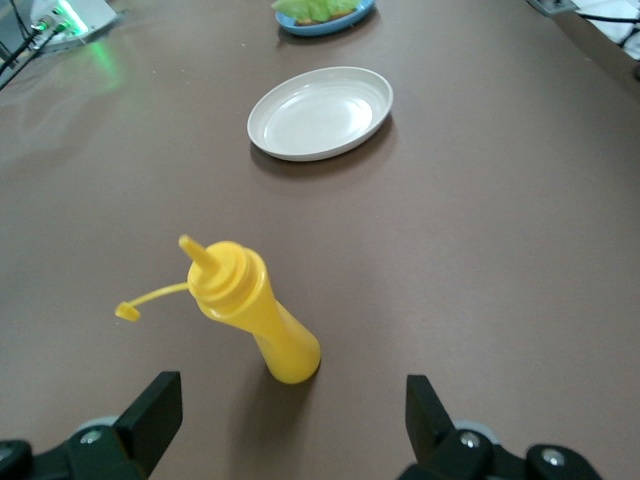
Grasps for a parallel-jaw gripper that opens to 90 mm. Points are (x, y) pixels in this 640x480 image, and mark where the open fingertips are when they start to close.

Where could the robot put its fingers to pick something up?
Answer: [[135, 339], [146, 310]]

